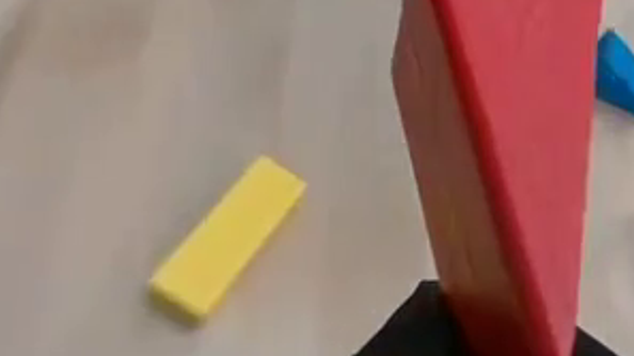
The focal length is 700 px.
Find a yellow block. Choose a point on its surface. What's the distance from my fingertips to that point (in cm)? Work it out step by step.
Where the fingertips would meet: pixel (483, 305), depth ≈ 10.9 cm
Yellow block: pixel (193, 278), depth ≈ 25.5 cm
Forward = object depth - fingertip depth = 25.5 - 10.9 = 14.6 cm
Right of the fingertips ≈ -9.2 cm
Down from the fingertips ≈ 1.5 cm
Straight-line distance = √(forward² + right² + down²) = √(14.6² + (-9.2)² + 1.5²) = 17.3 cm
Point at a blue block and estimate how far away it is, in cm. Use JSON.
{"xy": [630, 88], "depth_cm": 39.6}
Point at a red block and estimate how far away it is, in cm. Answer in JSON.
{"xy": [492, 67], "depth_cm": 8.1}
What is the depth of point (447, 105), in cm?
8.4
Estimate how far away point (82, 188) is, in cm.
27.0
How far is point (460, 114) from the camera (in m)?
0.081
